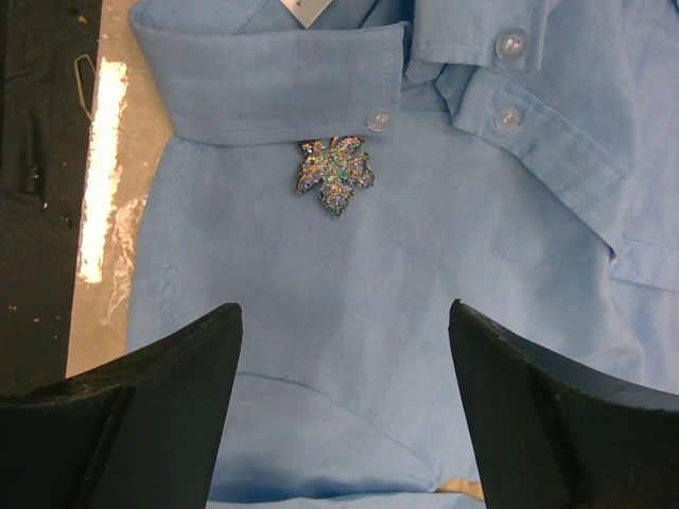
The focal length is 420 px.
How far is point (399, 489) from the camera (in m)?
0.290
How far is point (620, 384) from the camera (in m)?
0.077
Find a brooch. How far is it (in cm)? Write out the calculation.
Pixel: (337, 167)
Opposite edges: (297, 182), (372, 171)
Size in pixels = sqrt((372 - 297)^2 + (182 - 171)^2) = 76 px
Physical size: about 3.8 cm
Distance from the camera = focal length * physical size / size in pixels = 420 * 3.8 / 76 = 21.0 cm
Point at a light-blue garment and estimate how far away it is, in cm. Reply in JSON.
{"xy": [536, 214], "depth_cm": 23.5}
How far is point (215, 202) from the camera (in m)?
0.194
